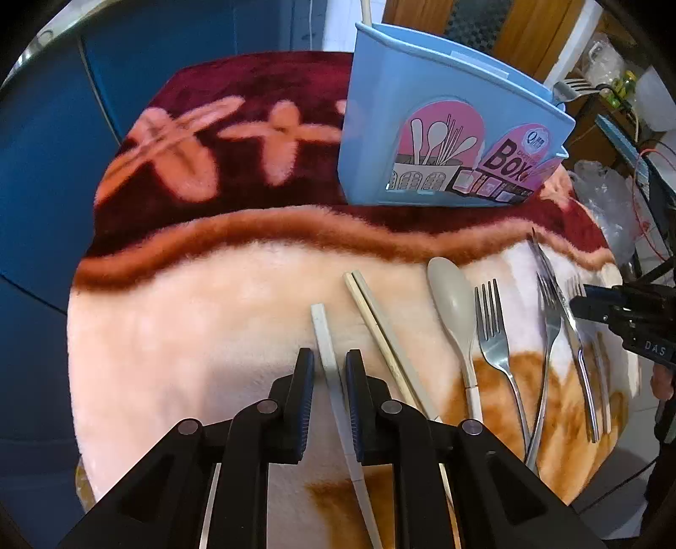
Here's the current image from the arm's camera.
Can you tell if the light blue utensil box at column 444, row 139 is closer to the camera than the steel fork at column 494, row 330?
yes
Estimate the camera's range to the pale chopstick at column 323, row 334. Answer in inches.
4.8 in.
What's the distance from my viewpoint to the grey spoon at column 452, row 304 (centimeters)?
Maybe 13.3 cm.
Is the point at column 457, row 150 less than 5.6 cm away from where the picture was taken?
no
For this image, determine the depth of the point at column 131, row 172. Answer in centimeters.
The point at column 131, row 172 sits about 14.9 cm away.
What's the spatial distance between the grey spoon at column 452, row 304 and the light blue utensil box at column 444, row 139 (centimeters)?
That's roughly 9.0 cm.
